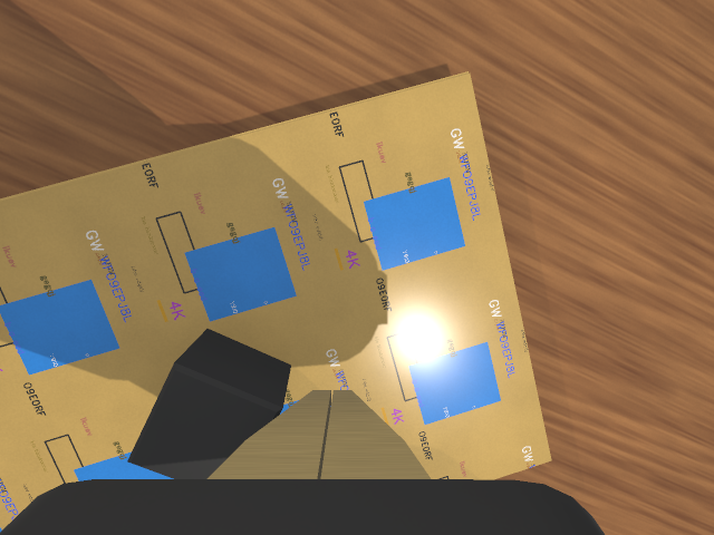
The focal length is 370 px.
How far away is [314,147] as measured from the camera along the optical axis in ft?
0.44

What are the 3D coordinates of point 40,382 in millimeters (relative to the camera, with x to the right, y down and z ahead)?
(-117, 43, 138)

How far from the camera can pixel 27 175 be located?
0.14 m

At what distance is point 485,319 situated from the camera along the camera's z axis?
5.92 inches

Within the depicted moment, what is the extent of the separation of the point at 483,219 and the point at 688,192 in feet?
0.34

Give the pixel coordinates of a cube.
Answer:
(210, 407)

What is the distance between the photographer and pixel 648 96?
15.8 cm

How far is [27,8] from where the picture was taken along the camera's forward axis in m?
0.13

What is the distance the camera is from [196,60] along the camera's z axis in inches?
5.52

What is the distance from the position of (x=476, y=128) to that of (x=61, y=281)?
0.526 ft

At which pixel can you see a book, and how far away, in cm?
(279, 272), 14.0 cm

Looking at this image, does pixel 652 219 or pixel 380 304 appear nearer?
pixel 380 304

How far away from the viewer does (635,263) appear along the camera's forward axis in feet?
0.56

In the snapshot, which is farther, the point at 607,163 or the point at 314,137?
the point at 607,163

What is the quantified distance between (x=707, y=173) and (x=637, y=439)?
13.0cm

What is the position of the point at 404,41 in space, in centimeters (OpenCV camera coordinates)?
(1.9, -8.8, 14.6)

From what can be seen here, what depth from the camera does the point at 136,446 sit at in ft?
0.36

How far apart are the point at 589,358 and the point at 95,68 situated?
9.41 inches
